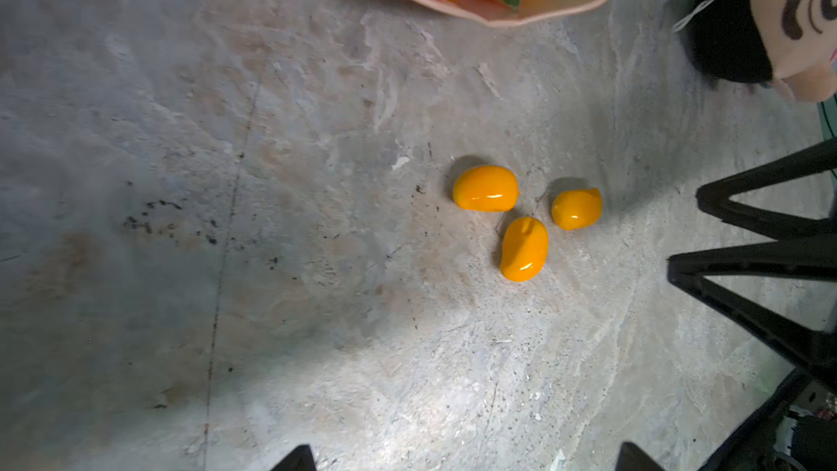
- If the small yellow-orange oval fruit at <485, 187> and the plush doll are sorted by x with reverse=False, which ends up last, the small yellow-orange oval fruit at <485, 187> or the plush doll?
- The plush doll
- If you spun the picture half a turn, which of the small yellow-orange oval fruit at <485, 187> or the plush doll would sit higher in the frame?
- The small yellow-orange oval fruit
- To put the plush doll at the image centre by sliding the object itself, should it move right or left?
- Left
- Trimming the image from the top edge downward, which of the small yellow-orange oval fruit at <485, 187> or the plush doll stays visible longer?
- The small yellow-orange oval fruit
